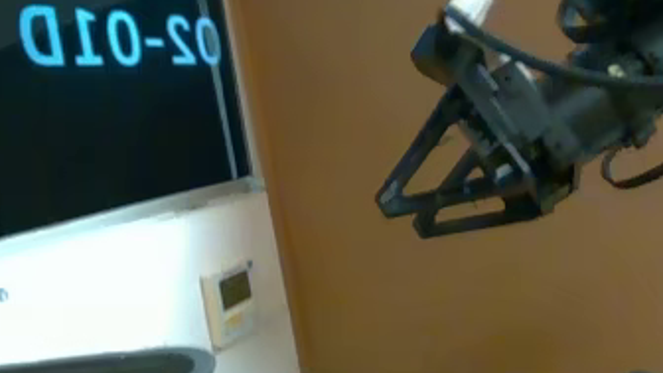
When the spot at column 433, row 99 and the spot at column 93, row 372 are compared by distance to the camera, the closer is the spot at column 93, row 372.
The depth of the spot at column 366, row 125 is 111 centimetres.
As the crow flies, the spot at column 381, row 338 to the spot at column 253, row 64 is 56 centimetres.
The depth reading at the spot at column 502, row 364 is 105 centimetres.
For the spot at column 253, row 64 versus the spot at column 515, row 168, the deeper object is the spot at column 253, row 64.
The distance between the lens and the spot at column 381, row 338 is 115 centimetres.
